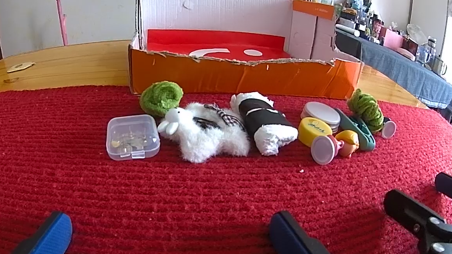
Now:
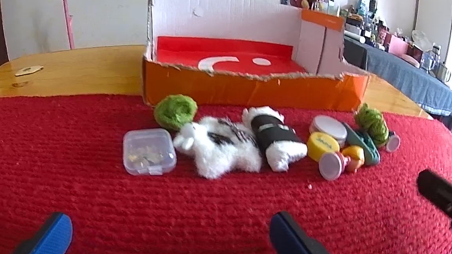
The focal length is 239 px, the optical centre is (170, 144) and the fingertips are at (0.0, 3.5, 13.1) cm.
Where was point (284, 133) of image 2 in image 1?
[273, 117]
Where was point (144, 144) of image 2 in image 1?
[128, 130]
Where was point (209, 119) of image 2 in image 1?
[195, 105]
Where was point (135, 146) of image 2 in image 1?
[119, 132]
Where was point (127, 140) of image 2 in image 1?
[111, 127]
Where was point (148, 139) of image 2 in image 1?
[132, 125]
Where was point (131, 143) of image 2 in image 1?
[115, 129]
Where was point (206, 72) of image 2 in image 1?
[192, 58]
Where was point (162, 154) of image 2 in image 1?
[146, 139]
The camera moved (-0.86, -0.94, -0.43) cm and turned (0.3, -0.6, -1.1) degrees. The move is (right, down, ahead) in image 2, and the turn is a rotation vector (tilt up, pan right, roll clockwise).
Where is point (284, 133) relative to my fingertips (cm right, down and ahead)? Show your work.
Match in image 1: (273, 117)
Lens distortion: too large to triangulate
Depth by eye ≈ 16.0 cm
Right of the camera ≈ 8.3 cm
Down from the camera ≈ -0.8 cm
Offset = (right, down, depth) - fingertips = (8.3, -0.8, 16.0) - (0.0, 3.5, 13.1) = (8.3, -4.3, 2.9) cm
If I closed now, would that point be between the fingertips? no
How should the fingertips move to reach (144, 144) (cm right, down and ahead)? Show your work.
Match in image 1: (128, 130)
Lens distortion: small
With the camera's turn undone = (128, 130) rotated by (-0.3, 0.6, 1.1) degrees = (131, 131)
Disparity in x = 131 - 144 = -13 px
Pixels from centre = 131 - 170 = -39 px
Depth = (focal length × move right - pixels from centre × move ahead) / disparity = (239 × (-0.86) - (-39) × (-0.43)) / (-13) = (-205.54 - 16.77) / (-13) = -222.31 / (-13) = 17.1 cm
Right of the camera = (x - centre x) × depth / focal length = (144 - 170) × 17.1 / 239 = -1.9 cm
Down from the camera = (y - centre y) × depth / focal length = (144 - 144) × 17.1 / 239 = 0.0 cm
Offset = (right, down, depth) - fingertips = (-1.9, 0.0, 17.1) - (0.0, 3.5, 13.1) = (-1.9, -3.5, 4.0) cm
If I closed now, would that point be between the fingertips? no
